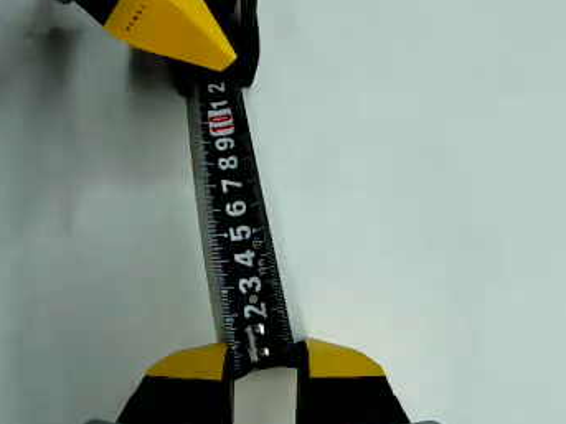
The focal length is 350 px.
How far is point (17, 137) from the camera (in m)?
0.16
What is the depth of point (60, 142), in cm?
15.9
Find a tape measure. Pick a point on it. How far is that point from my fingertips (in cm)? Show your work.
Where the fingertips would meet: pixel (275, 328), depth ≈ 12.5 cm
Tape measure: pixel (236, 235), depth ≈ 12.3 cm
Ahead = object depth - fingertip depth = 12.3 - 12.5 = -0.2 cm
Right of the fingertips ≈ -1.4 cm
Down from the fingertips ≈ -3.8 cm
Distance = √(ahead² + right² + down²) = √((-0.2)² + (-1.4)² + (-3.8)²) = 4.1 cm
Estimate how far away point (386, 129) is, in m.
0.17
